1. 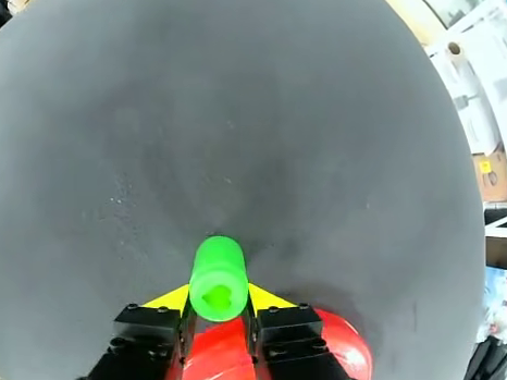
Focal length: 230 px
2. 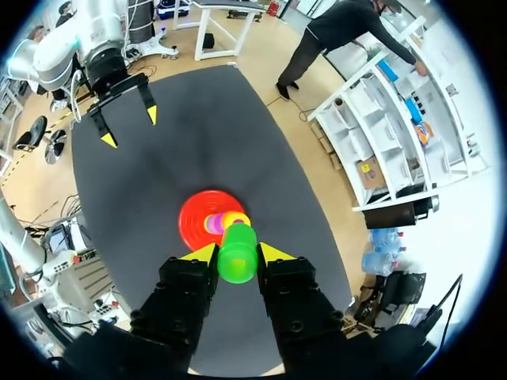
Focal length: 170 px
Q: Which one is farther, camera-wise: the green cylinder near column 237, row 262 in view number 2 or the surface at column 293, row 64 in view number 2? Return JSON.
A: {"result": "surface at column 293, row 64 in view number 2"}
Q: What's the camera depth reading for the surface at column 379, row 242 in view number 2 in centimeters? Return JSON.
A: {"result_cm": 136.4}
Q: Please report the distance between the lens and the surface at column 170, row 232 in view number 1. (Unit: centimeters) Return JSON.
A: {"result_cm": 12.6}
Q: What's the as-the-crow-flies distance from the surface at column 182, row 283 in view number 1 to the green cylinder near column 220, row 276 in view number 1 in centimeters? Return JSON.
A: {"result_cm": 6.2}
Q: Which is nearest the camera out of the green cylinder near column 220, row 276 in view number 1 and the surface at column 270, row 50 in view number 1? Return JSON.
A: {"result": "green cylinder near column 220, row 276 in view number 1"}
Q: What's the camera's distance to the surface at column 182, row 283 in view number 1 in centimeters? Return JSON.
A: {"result_cm": 12.4}
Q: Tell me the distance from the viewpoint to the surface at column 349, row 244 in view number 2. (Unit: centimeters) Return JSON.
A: {"result_cm": 144.6}
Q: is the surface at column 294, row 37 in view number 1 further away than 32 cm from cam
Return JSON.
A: {"result": false}
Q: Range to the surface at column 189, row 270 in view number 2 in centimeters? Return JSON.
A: {"result_cm": 7.3}
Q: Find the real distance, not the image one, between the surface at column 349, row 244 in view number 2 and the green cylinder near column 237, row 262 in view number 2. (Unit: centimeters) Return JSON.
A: {"result_cm": 185.3}
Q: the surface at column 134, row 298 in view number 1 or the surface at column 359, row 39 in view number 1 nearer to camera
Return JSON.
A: {"result": "surface at column 134, row 298 in view number 1"}
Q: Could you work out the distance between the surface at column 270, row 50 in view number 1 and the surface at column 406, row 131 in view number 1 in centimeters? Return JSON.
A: {"result_cm": 12.6}
